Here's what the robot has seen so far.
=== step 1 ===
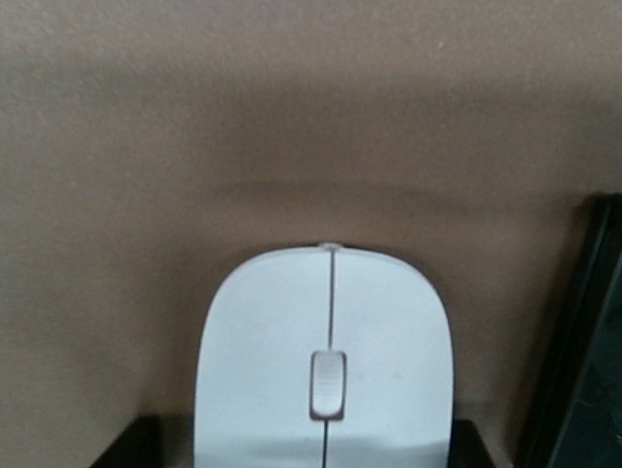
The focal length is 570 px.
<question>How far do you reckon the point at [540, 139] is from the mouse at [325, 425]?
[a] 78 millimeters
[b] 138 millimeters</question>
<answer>a</answer>
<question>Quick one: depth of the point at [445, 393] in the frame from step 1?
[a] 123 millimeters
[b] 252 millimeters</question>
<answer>a</answer>
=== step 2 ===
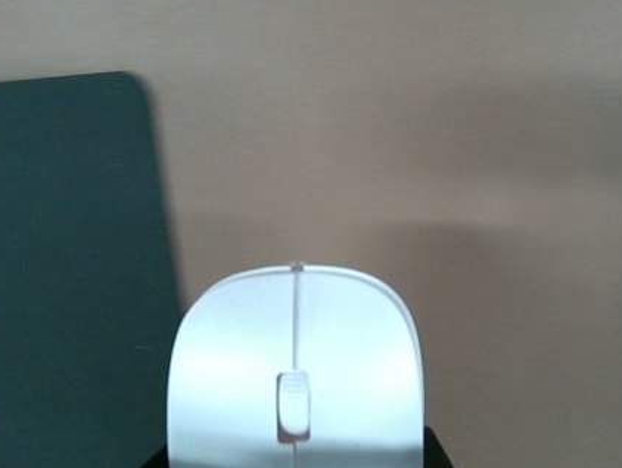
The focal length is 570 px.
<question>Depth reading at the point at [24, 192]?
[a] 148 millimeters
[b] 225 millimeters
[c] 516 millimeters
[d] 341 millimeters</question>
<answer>b</answer>
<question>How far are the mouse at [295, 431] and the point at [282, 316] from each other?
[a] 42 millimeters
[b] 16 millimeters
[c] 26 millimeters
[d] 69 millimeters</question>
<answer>c</answer>
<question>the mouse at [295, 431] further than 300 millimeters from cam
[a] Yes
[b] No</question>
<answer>b</answer>
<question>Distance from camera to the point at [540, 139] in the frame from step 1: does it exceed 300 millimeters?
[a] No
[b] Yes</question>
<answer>a</answer>
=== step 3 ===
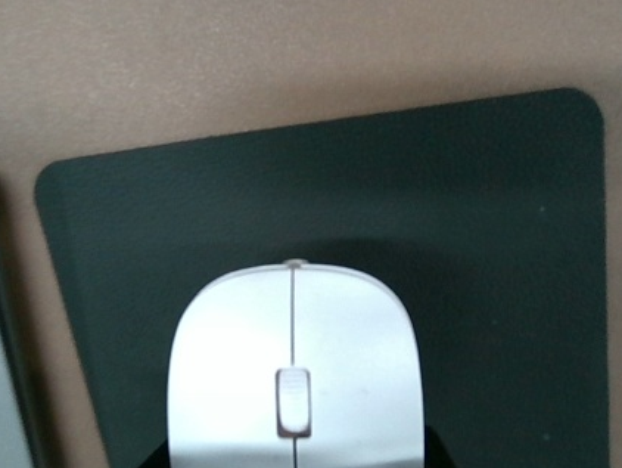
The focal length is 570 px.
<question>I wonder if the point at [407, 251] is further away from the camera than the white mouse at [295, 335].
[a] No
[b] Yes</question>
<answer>b</answer>
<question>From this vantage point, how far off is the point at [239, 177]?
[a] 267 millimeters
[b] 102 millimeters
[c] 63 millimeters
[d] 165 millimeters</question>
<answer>d</answer>
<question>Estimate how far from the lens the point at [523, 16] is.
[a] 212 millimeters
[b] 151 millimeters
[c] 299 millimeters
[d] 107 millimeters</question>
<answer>b</answer>
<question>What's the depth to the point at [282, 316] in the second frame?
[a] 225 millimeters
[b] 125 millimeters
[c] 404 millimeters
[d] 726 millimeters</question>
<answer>b</answer>
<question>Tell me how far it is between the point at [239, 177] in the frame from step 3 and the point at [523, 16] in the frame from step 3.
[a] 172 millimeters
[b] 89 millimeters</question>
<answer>b</answer>
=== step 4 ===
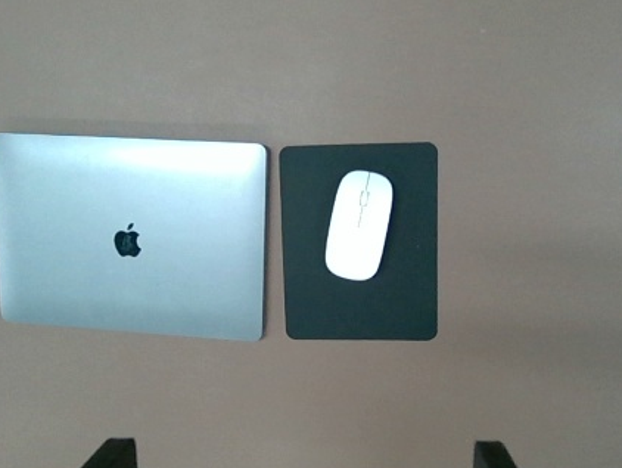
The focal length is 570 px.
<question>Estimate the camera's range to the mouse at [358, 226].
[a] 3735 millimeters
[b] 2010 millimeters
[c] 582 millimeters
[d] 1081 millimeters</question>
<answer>c</answer>
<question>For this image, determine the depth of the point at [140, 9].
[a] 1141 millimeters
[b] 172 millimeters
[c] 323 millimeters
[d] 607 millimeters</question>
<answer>d</answer>
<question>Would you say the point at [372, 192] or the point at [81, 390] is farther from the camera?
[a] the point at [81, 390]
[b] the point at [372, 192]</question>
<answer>a</answer>
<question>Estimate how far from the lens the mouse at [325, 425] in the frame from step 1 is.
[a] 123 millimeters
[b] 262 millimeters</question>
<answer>a</answer>
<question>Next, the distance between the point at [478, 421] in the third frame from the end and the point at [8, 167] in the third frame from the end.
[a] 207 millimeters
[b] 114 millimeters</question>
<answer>a</answer>
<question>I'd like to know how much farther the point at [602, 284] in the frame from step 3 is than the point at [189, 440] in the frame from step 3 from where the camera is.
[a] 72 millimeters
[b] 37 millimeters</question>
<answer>b</answer>
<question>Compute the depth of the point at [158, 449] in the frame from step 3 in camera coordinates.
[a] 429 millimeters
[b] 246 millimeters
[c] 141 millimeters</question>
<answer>c</answer>
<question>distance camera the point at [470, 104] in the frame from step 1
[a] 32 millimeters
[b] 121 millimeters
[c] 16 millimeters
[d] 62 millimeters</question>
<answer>b</answer>
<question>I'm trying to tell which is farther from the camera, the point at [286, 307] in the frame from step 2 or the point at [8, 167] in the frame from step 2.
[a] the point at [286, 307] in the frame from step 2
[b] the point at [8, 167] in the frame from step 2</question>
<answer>b</answer>
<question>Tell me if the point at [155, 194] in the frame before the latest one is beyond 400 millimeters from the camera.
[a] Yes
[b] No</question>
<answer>b</answer>
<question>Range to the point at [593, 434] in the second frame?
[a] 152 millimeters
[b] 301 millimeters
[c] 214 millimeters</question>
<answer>c</answer>
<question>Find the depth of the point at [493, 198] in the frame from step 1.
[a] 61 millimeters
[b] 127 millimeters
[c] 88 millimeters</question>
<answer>b</answer>
